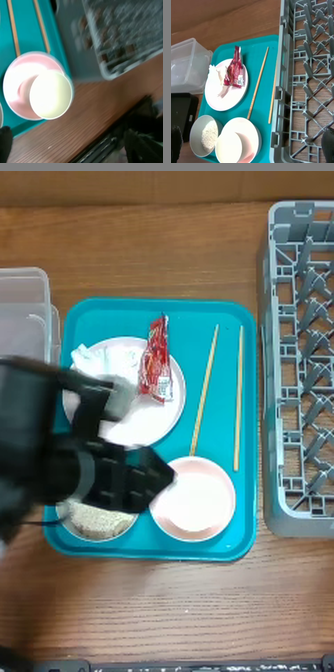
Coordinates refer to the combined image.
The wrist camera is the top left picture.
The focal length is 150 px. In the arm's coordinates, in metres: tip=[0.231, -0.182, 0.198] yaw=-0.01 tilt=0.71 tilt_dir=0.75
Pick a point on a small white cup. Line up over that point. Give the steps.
Small white cup: pixel (50, 94)
Where the gripper would land: (11, 102)
Error right in the image ≈ 0.083 m
Error up in the image ≈ 0.009 m
Image right, in the arm's axes = (cos(yaw), sin(yaw)) = (cos(-0.01), sin(-0.01)) = (1.000, -0.010)
Image up, in the arm's axes = (-sin(yaw), cos(yaw)) = (0.010, 1.000)
Move = error right · image right + error up · image up = 0.083 · (1.000, -0.010) + 0.009 · (0.010, 1.000) = (0.083, 0.008) m
New position = tip + move = (0.231, -0.182) + (0.083, 0.008) = (0.314, -0.174) m
Length of the move = √(0.083² + 0.008²) = 0.083 m
Lined up before moving (within 0.02 m)? 0.083 ≥ 0.02, so no
